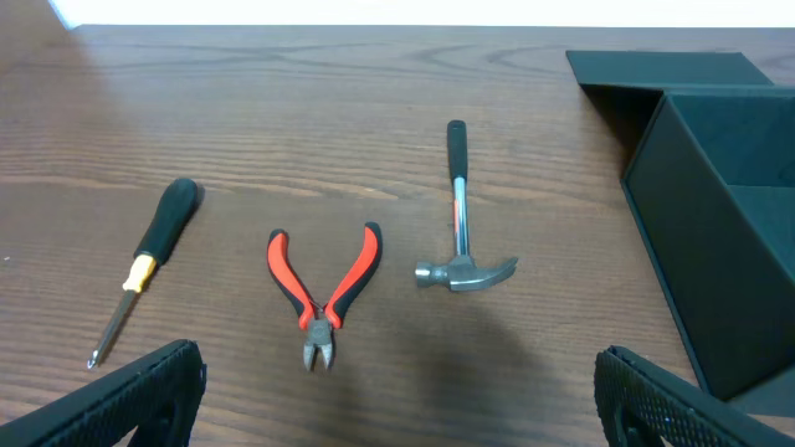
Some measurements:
Must the jaws be moved left so they line up with the dark teal-green cardboard box at [713, 236]? (Y/N) N
How far forward, along the gripper's axis, is the dark teal-green cardboard box at [713, 236] from the tips of the jaws? Use m. It's 0.122 m.
